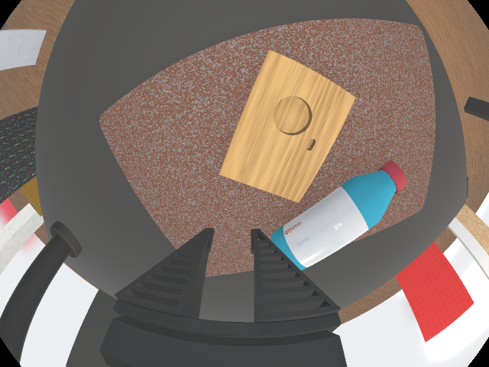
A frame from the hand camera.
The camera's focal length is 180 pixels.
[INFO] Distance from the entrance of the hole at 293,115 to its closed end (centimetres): 0.8 cm
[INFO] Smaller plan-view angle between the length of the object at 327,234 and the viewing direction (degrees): 45 degrees
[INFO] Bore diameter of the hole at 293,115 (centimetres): 3.1 cm
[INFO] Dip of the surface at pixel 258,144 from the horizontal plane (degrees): 0 degrees
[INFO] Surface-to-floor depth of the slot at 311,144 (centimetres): 0.6 cm
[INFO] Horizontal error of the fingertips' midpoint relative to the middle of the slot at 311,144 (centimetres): 7.5 cm
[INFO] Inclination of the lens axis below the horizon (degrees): 62 degrees
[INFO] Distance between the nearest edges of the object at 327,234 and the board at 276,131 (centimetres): 1.1 cm
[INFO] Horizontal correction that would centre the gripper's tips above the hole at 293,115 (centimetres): 7.9 cm
